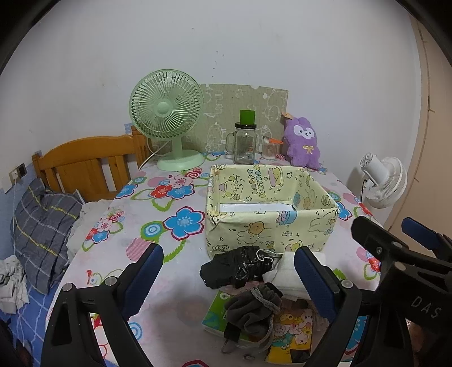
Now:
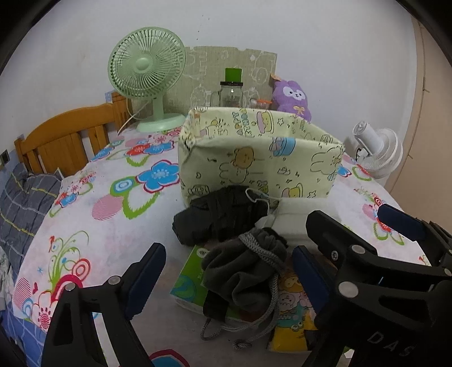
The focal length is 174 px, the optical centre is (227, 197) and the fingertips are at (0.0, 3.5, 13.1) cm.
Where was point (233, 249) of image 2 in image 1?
[246, 298]
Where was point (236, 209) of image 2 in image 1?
[249, 265]
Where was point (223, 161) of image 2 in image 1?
[240, 230]
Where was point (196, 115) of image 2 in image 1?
[216, 172]
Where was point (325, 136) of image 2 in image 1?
[324, 196]
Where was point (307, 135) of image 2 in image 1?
[311, 191]
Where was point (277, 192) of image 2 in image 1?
[281, 247]
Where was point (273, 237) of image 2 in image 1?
[272, 291]
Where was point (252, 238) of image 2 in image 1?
[258, 292]
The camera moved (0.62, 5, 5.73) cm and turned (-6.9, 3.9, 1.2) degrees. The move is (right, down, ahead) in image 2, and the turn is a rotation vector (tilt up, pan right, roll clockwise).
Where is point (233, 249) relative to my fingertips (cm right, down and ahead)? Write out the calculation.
In image 1: (246, 298)
Lens distortion: too large to triangulate
Depth by eye ≈ 11.1 cm
Right of the camera ≈ 0.4 cm
Down from the camera ≈ 3.5 cm
From the fingertips = (right, down, depth) − fingertips = (0.4, 3.5, 11.1) − (0.0, 3.5, 13.1) = (0.4, 0.0, -2.0) cm
Would the fingertips close on that exact spot? yes
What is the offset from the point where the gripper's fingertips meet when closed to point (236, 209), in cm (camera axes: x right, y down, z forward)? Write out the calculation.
In image 1: (249, 265)
Lens distortion: too large to triangulate
Depth by eye ≈ 16.0 cm
Right of the camera = (x − centre x) × depth ÷ focal length = (236 − 227) × 16.0 ÷ 174 = 0.8 cm
Down from the camera = (y − centre y) × depth ÷ focal length = (209 − 197) × 16.0 ÷ 174 = 1.1 cm
From the fingertips = (right, down, depth) − fingertips = (0.8, 1.1, 16.0) − (0.0, 3.5, 13.1) = (0.8, -2.4, 2.9) cm
Would the fingertips close on that exact spot? no
